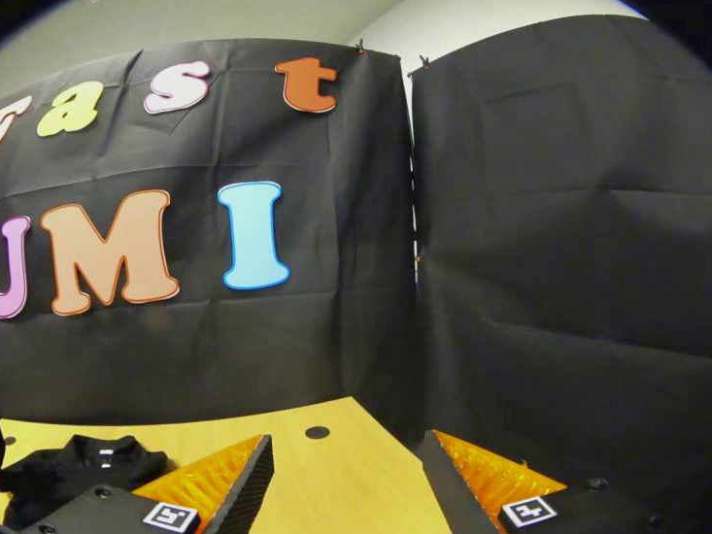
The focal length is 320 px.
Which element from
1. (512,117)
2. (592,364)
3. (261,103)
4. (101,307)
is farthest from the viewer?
(261,103)

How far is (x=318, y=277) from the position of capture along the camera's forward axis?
79.1 cm

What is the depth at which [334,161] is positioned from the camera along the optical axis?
842 mm

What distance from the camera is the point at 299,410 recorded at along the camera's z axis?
26.01 inches

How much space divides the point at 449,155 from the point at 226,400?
93.5 centimetres

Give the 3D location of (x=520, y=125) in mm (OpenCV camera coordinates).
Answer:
(392, -406, 636)

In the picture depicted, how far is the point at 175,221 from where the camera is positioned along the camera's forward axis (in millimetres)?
666

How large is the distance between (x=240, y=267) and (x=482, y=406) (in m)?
0.751

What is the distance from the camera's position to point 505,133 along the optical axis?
0.673 m

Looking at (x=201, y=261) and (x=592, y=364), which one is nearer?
(x=592, y=364)

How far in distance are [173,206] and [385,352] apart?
710mm

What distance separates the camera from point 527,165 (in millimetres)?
633

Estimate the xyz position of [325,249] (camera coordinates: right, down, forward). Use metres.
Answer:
(-0.074, -0.053, 0.804)

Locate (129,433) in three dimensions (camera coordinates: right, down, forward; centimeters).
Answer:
(-51.2, 39.8, 48.7)

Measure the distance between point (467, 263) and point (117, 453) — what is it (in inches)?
37.32

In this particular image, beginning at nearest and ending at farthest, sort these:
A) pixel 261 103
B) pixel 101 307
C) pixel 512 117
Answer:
pixel 101 307
pixel 512 117
pixel 261 103

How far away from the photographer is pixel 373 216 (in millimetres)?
873

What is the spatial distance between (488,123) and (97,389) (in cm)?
123.2

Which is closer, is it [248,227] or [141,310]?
[141,310]

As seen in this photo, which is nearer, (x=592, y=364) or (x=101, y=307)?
(x=592, y=364)

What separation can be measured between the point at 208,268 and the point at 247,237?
125 millimetres

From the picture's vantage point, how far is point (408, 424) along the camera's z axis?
2.987ft

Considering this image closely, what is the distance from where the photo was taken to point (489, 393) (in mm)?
732
